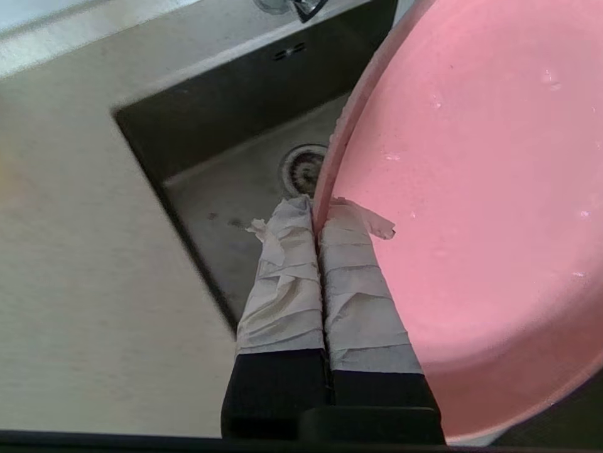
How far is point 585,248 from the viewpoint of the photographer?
20.2 cm

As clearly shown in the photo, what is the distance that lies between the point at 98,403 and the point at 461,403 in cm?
31.0

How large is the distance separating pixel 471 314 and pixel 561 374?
0.159ft

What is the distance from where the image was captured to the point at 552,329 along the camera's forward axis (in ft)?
0.664

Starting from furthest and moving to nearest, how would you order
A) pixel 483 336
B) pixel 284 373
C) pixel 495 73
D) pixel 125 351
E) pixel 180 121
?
pixel 180 121 > pixel 125 351 > pixel 483 336 > pixel 495 73 > pixel 284 373

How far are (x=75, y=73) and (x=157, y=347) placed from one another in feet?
1.068

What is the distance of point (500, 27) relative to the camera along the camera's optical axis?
0.459 feet

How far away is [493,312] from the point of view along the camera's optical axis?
0.198 meters

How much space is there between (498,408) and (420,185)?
4.25 inches

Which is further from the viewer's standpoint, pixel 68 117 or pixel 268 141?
pixel 268 141

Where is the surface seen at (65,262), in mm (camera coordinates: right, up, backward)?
(-233, -35, -386)

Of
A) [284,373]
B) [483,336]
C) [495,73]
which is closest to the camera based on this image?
[284,373]

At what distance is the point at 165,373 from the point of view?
0.366m

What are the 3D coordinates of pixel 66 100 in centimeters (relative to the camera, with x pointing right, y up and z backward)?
(-26.4, 14.1, -44.0)

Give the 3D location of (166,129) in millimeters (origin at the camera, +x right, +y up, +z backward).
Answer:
(-182, 132, -544)

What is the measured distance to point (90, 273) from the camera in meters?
0.387

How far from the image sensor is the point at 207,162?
668 millimetres

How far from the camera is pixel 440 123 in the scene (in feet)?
0.479

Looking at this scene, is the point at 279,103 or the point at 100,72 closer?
the point at 100,72

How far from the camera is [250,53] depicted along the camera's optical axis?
51.7cm

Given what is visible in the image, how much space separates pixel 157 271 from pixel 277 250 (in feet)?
1.082

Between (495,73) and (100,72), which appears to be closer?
(495,73)

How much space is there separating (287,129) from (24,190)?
16.90 inches
